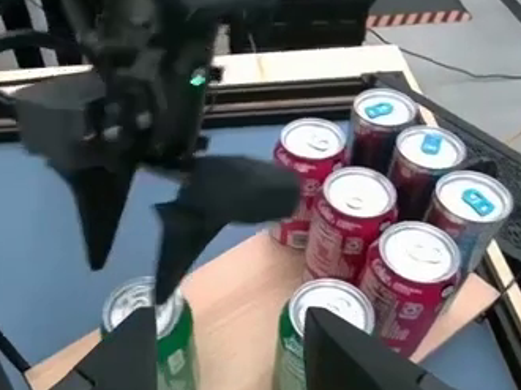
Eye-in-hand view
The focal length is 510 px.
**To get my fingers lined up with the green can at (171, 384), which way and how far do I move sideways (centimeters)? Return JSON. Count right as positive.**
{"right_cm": -2.3}

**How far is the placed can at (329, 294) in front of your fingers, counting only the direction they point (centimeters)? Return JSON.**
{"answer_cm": 21.5}

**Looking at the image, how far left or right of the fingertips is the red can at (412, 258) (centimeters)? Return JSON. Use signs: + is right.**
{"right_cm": 14.9}

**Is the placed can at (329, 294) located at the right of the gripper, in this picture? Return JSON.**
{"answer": true}

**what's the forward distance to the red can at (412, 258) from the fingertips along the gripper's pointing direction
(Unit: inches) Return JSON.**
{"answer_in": 9.4}

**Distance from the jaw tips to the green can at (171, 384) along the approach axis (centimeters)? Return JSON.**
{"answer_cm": 23.0}

